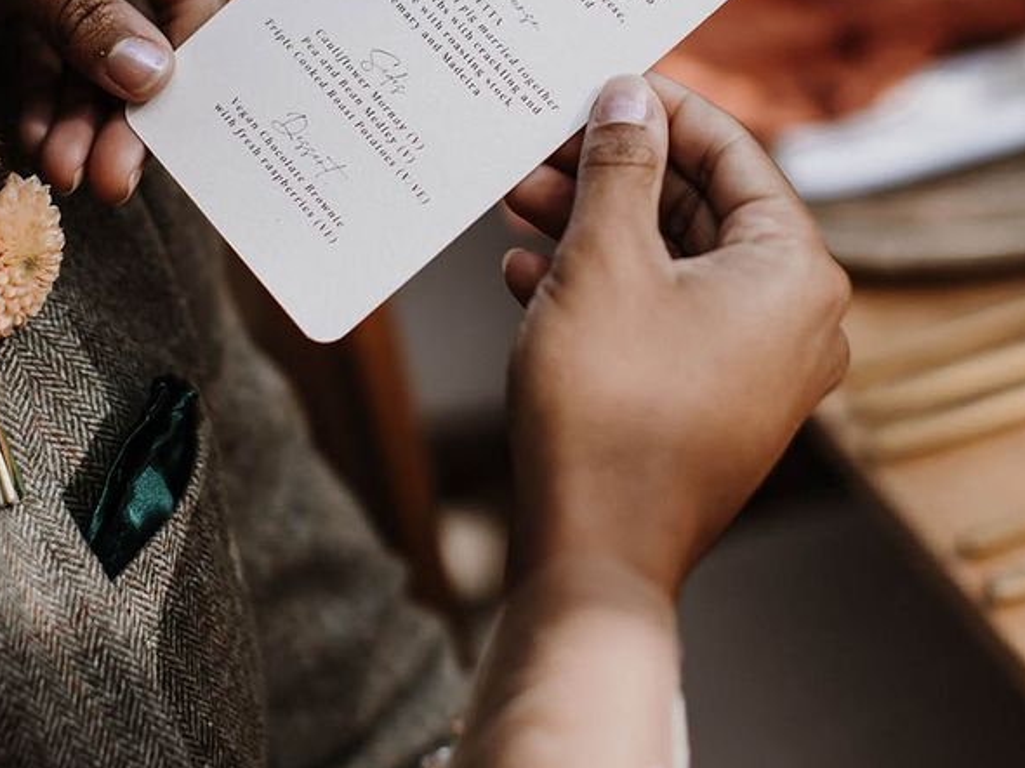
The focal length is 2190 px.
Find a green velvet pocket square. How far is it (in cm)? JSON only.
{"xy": [146, 476], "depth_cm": 85.1}
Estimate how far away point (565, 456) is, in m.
0.756
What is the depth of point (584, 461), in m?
0.755
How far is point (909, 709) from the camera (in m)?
1.127
